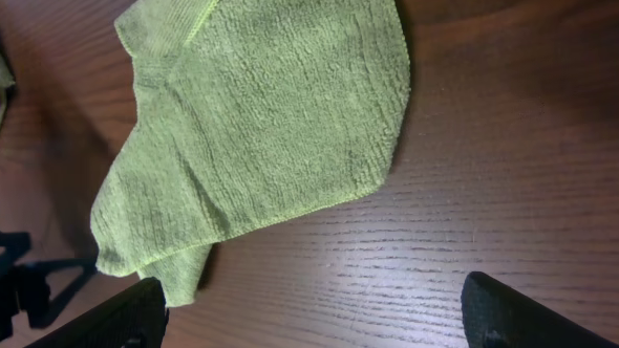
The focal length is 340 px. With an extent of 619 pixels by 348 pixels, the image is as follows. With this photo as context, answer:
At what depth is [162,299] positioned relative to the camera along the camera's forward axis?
0.095 m

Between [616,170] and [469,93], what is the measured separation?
61 mm

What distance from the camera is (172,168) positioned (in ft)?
0.784

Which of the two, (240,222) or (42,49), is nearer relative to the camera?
(240,222)

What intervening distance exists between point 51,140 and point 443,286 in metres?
0.392

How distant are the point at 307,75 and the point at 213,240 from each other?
0.125 m

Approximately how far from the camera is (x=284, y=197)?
0.683 feet

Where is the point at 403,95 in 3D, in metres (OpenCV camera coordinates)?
(0.044, -0.036, 0.159)

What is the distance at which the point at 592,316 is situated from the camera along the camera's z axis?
14.1 centimetres

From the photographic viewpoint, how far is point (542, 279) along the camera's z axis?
147mm

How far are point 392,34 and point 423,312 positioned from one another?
0.461 feet

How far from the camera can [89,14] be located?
0.900ft

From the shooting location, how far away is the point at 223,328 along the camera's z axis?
264 mm

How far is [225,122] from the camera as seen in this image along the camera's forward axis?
20.9 centimetres

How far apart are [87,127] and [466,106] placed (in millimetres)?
317

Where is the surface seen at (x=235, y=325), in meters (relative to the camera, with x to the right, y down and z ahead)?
(-0.056, 0.116, 0.257)

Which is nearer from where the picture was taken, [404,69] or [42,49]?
[404,69]

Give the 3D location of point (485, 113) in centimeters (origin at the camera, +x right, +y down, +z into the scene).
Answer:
(7.6, -2.6, 14.7)

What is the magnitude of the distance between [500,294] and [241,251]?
7.35 inches

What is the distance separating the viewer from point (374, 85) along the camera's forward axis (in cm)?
16.2

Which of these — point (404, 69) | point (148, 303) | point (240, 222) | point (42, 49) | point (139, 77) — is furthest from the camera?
point (42, 49)

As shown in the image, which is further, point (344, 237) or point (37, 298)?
point (37, 298)

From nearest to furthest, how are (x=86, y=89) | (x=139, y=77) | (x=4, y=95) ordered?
(x=139, y=77), (x=86, y=89), (x=4, y=95)
